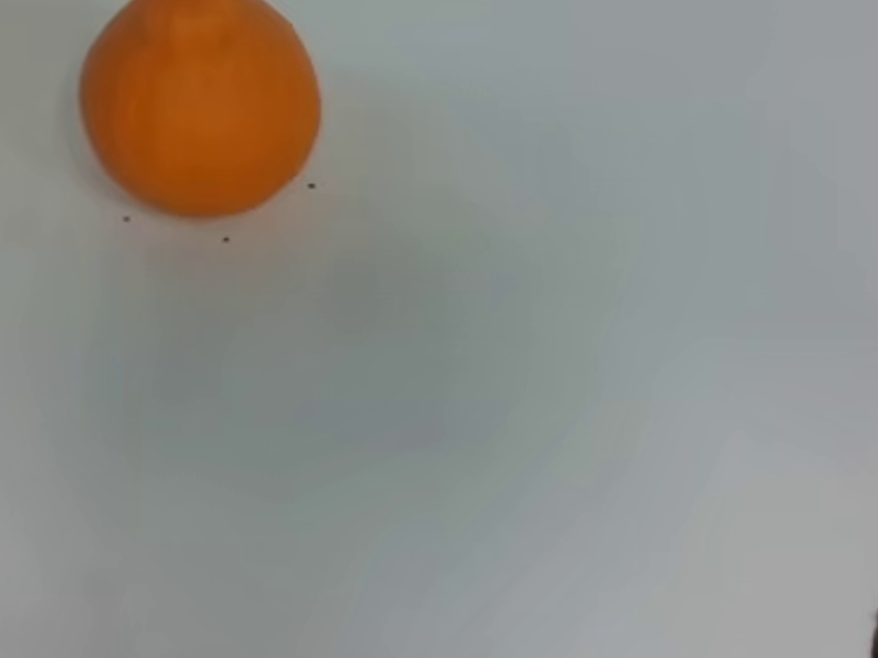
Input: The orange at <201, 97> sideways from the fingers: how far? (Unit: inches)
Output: 1.2 left
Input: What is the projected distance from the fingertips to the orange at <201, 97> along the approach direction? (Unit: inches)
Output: 12.9
